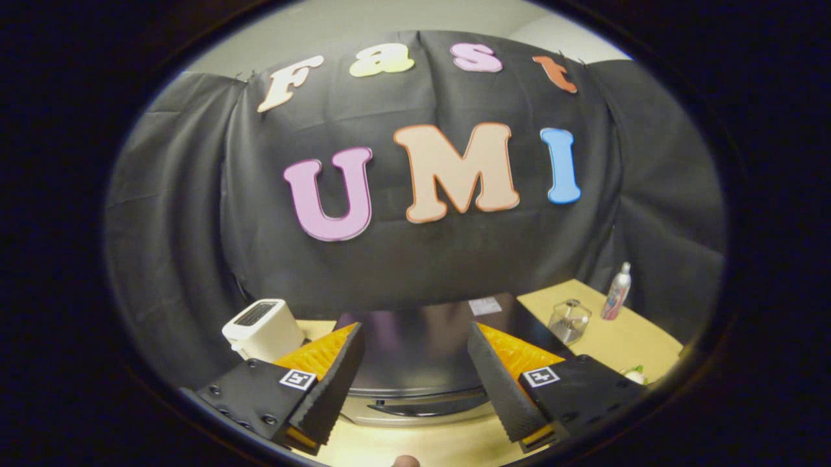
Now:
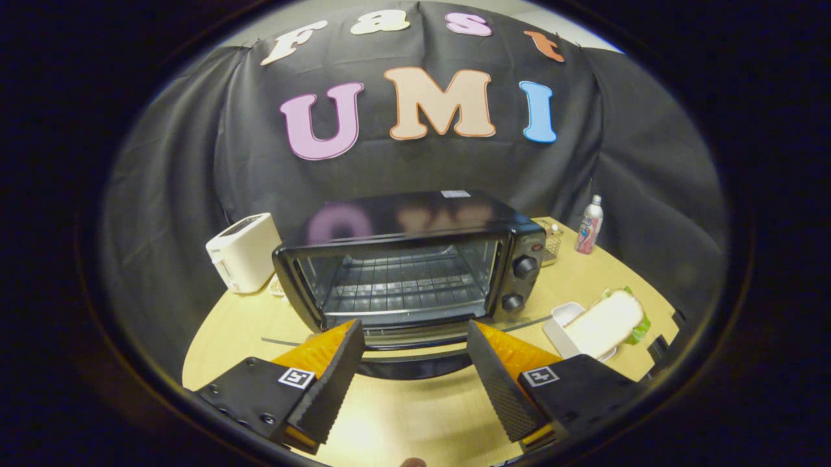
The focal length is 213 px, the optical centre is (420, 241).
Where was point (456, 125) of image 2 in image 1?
[477, 199]
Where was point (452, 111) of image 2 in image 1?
[472, 182]
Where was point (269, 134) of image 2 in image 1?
[276, 203]
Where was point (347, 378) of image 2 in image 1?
on the gripper
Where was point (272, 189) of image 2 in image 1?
[285, 265]
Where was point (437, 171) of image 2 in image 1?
[460, 252]
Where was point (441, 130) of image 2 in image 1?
[462, 207]
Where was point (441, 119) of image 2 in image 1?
[462, 193]
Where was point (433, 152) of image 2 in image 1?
[454, 231]
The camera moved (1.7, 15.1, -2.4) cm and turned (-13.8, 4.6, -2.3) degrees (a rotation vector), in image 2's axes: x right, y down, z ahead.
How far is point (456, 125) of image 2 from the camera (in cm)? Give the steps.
In image 1: (477, 199)
Lens distortion: too large to triangulate
Depth ≈ 58.6 cm
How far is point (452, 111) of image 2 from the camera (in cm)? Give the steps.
In image 1: (472, 182)
Lens distortion: too large to triangulate
Depth ≈ 55.7 cm
